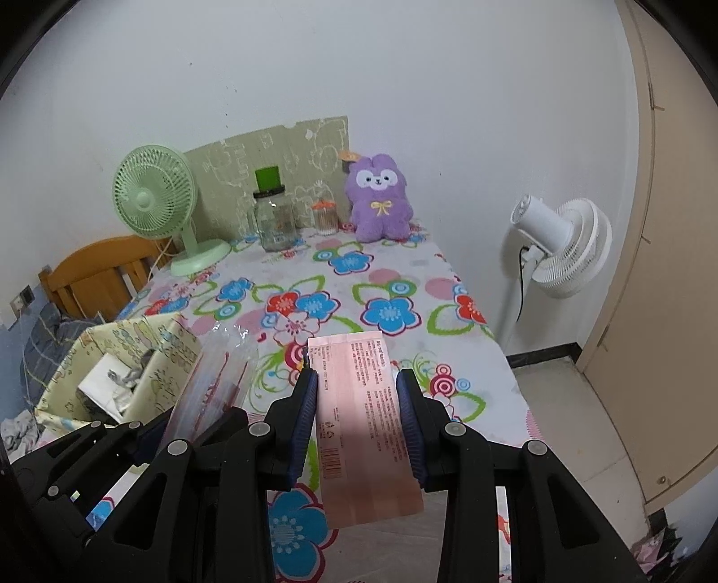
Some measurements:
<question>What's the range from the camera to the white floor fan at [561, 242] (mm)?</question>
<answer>Approximately 535 mm.</answer>
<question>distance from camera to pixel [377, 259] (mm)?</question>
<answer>Approximately 512 mm.</answer>
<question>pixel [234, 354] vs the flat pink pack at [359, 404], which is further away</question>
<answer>Pixel [234, 354].</answer>
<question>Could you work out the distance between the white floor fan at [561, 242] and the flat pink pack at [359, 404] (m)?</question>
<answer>Approximately 0.689 m.</answer>
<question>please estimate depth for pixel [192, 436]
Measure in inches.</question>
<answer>Approximately 4.3 in.</answer>
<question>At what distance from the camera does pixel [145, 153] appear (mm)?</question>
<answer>Approximately 364 mm.</answer>
